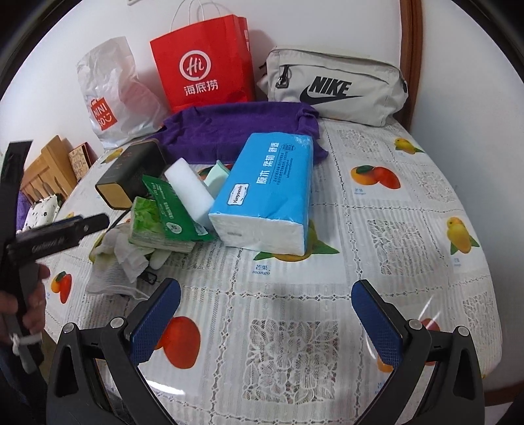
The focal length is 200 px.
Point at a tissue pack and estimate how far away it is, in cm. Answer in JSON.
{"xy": [259, 210], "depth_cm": 17.4}
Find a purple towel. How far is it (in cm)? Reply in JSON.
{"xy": [204, 135], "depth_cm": 39.8}
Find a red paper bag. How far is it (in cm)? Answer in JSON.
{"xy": [202, 61], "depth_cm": 34.9}
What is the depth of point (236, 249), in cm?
21.9
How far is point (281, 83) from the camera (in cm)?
39.4
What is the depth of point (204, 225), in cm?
20.4
